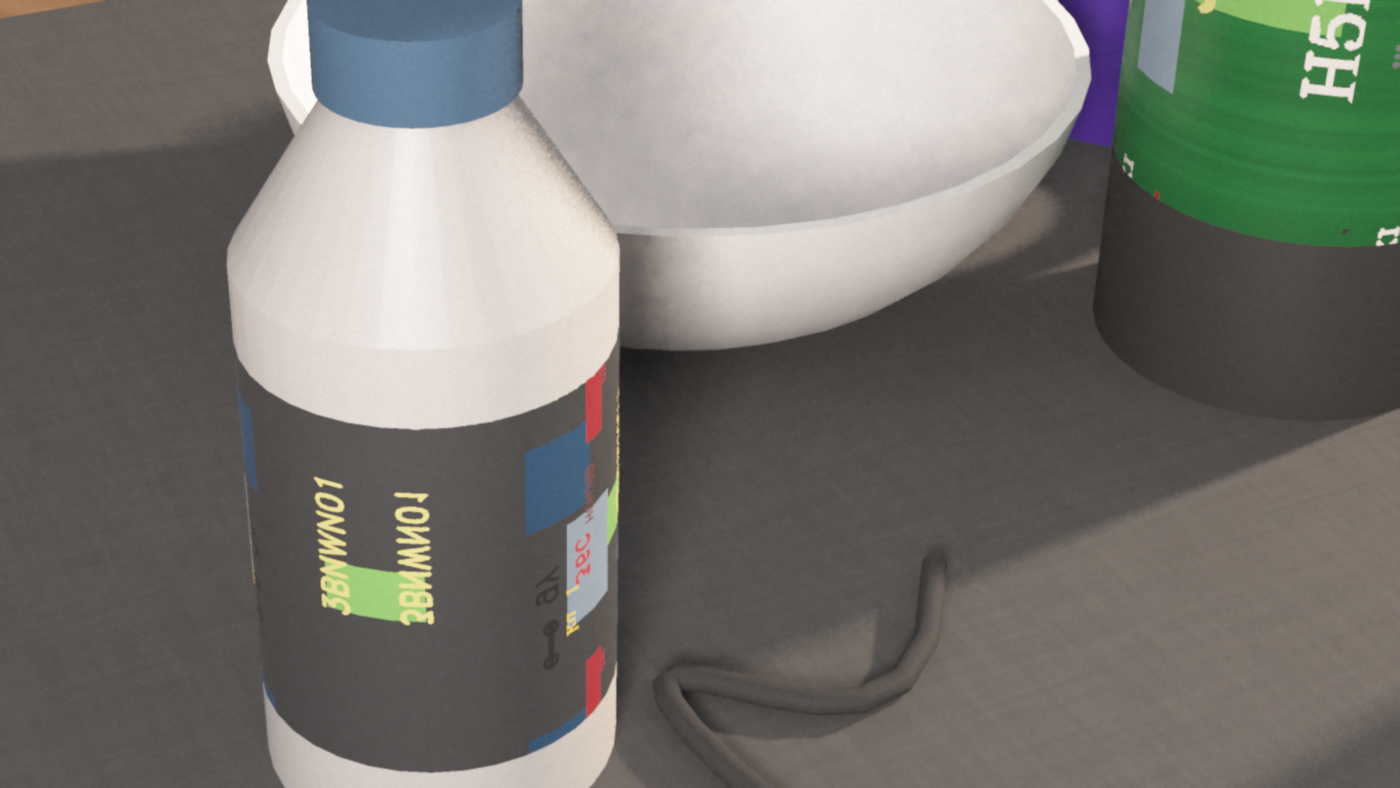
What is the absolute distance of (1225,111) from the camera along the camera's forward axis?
487mm

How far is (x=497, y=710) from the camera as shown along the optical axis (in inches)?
15.47

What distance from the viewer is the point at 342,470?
1.210 ft

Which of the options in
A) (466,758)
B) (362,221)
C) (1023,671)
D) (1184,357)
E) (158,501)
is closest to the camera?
(362,221)

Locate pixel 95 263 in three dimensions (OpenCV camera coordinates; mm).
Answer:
(-131, -28, 557)

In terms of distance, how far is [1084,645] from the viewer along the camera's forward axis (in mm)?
452

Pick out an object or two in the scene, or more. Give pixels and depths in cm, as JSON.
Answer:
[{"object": "bowl", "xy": [784, 145], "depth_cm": 59.8}]

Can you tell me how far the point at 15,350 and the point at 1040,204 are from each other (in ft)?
0.755

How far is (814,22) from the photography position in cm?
60.6

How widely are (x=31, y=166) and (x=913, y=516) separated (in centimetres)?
23.6

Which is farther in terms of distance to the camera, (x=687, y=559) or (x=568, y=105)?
(x=568, y=105)

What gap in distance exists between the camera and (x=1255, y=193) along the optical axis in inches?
19.37

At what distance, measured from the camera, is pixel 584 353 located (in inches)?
14.64

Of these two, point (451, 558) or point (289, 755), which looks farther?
point (289, 755)

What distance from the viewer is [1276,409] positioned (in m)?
0.514

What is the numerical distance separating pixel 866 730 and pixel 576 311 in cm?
10.4

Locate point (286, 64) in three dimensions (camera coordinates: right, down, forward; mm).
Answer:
(-85, -68, 529)

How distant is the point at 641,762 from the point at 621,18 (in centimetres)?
24.0
